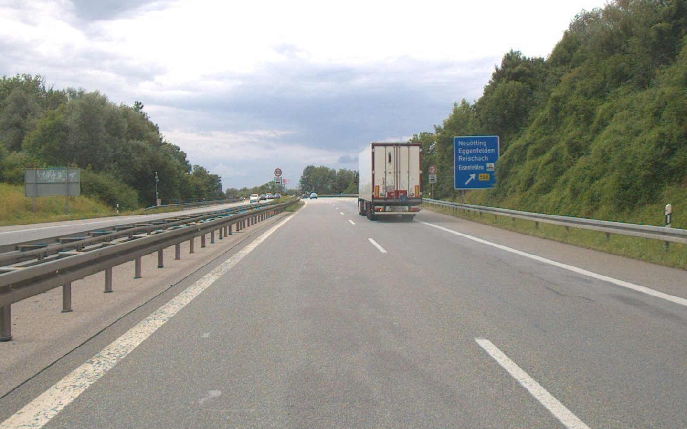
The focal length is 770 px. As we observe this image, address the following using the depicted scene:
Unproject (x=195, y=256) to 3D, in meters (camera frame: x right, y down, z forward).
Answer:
(-3.60, 0.98, 18.71)

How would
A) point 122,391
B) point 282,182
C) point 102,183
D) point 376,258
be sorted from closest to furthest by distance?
1. point 122,391
2. point 376,258
3. point 282,182
4. point 102,183

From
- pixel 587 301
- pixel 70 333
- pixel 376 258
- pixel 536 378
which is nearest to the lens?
pixel 536 378

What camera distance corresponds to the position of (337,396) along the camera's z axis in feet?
19.3

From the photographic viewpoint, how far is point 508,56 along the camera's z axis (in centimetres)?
6507

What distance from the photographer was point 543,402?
5.77 meters

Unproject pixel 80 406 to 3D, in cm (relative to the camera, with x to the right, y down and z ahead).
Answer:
(-192, 133, 563)

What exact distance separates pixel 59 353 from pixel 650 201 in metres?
27.5

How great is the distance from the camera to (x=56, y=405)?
18.0ft

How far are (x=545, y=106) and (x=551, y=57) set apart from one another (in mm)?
19574

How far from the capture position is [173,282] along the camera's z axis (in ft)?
42.9

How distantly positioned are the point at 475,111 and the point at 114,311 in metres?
63.3

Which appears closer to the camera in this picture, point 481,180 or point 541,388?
point 541,388

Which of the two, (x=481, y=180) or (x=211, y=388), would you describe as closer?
(x=211, y=388)

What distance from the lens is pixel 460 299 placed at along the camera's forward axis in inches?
447

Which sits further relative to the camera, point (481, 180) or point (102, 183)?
point (102, 183)

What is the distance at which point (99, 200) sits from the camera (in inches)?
3075

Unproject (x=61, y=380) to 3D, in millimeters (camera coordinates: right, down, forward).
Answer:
(-2276, 1278, 6225)

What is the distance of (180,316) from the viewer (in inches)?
372

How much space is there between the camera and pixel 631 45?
4442 centimetres

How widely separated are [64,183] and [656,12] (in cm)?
4203

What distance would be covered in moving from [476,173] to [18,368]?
5355 centimetres

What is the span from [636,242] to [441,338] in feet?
53.1
